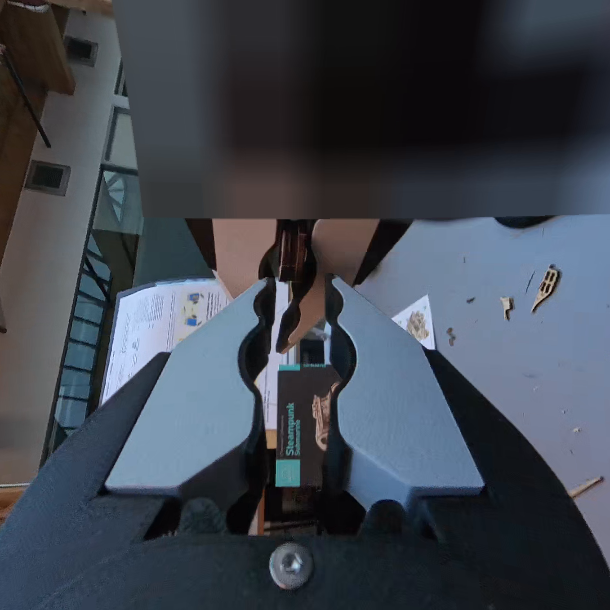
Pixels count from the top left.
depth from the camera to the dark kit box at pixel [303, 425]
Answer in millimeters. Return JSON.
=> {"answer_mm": 610}
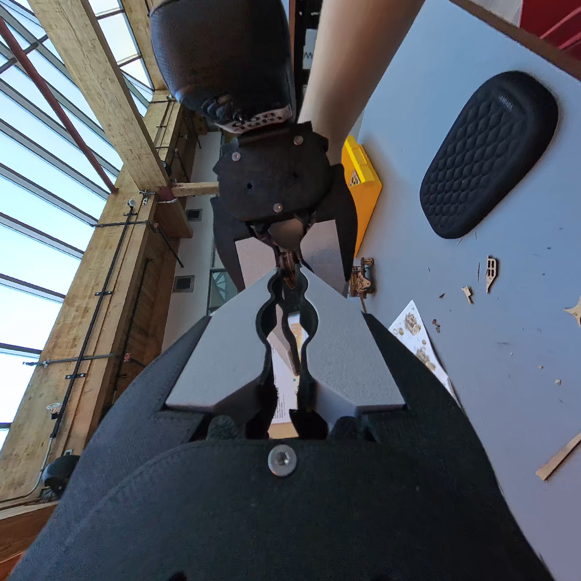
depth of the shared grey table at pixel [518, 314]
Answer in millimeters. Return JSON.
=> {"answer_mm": 278}
